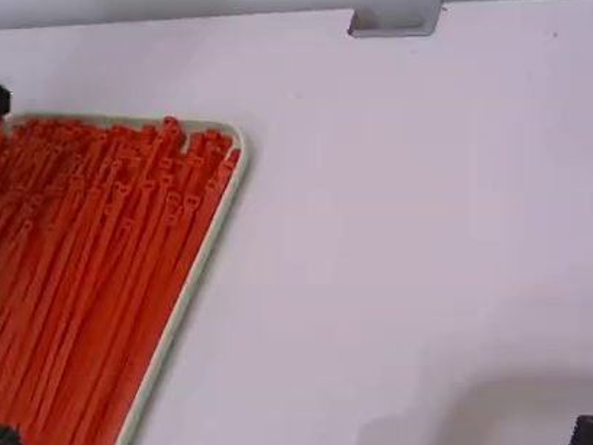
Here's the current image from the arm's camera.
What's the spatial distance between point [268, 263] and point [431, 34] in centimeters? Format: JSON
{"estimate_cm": 19.6}
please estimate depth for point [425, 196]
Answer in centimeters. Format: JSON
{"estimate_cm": 33.1}
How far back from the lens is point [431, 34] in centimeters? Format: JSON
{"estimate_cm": 39.5}
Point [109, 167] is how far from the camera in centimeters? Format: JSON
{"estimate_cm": 42.2}
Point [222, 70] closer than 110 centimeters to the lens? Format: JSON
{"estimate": true}
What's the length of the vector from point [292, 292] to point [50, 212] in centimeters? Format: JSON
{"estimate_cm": 20.5}
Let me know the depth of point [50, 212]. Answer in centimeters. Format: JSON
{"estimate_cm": 41.7}
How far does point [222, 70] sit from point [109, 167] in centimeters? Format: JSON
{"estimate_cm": 11.7}
